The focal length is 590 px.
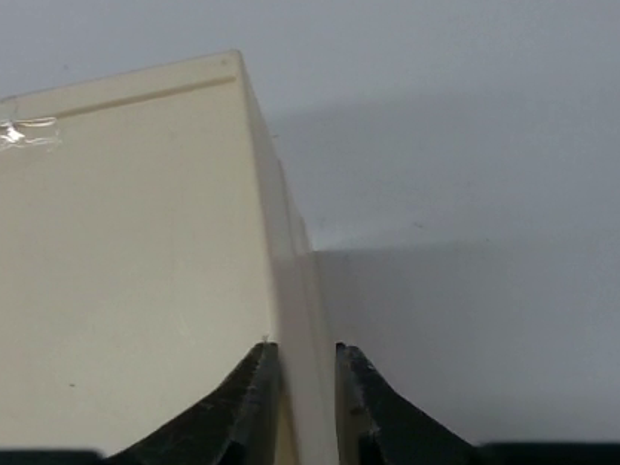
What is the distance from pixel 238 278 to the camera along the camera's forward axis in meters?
0.147

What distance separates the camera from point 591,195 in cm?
39.4

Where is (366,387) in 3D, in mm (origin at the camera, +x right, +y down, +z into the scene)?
(10, 29, 107)

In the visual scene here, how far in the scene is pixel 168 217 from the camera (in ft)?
0.508

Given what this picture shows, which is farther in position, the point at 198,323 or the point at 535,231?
the point at 535,231

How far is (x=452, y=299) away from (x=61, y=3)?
37.9 centimetres

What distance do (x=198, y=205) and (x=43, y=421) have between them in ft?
0.226

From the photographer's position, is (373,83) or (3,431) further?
(373,83)

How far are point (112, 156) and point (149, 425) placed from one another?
0.239 ft

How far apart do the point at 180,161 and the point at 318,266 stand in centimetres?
24.5

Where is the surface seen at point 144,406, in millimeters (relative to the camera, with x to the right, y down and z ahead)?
(-42, 44, 144)

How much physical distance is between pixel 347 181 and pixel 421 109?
0.245 ft

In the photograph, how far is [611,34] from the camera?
423 millimetres

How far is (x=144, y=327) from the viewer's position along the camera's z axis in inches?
5.86

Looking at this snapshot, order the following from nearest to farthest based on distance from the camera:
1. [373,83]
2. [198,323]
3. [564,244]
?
1. [198,323]
2. [564,244]
3. [373,83]

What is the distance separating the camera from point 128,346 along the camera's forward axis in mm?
148

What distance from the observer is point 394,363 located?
0.375m

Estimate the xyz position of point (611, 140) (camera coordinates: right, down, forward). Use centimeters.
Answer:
(20.5, -6.2, 40.3)

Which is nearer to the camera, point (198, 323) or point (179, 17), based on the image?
point (198, 323)

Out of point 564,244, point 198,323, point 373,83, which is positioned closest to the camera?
point 198,323

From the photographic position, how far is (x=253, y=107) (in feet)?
0.566

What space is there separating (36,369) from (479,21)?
0.392 meters

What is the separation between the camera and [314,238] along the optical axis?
402mm
